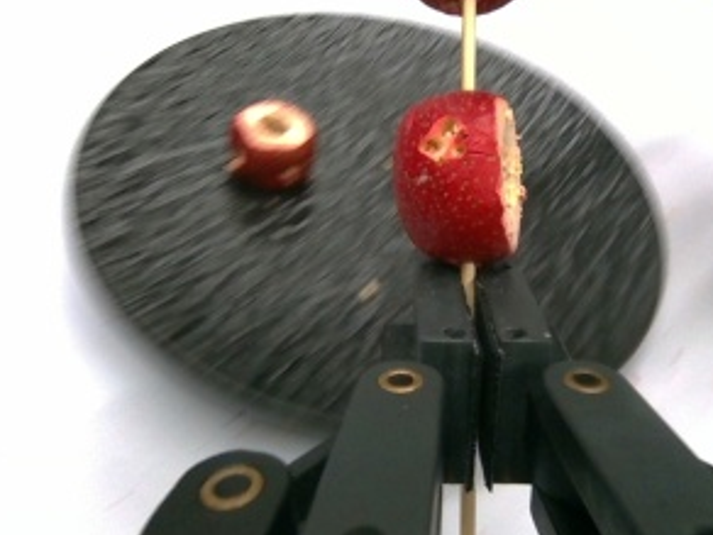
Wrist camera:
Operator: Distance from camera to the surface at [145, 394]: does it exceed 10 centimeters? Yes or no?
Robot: yes
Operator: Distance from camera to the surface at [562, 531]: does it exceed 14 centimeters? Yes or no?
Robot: no
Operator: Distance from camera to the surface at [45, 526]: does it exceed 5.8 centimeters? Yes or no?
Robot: yes
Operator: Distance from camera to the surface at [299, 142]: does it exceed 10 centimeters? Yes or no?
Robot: yes
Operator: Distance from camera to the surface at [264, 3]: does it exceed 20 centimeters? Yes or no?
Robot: yes
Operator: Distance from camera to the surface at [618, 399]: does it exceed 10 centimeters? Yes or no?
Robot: no
